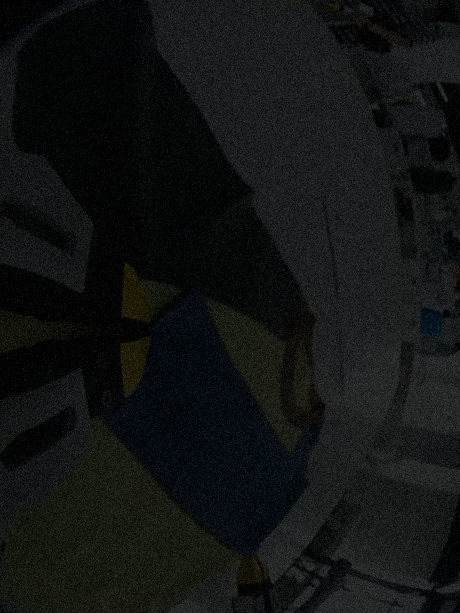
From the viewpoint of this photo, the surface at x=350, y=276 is 327 mm away.
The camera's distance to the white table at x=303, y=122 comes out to 236 mm.
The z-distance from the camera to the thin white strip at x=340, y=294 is 305 mm.
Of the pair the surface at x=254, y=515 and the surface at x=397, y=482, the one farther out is the surface at x=397, y=482.
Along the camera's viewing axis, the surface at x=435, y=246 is 3543 mm out.
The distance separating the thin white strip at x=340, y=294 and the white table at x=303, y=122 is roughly 240 mm.
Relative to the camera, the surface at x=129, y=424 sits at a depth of 120 mm.
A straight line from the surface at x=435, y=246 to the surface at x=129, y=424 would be 5564 mm long.
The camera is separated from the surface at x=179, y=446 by 143 mm.
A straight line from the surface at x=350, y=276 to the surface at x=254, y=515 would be 345 mm long.
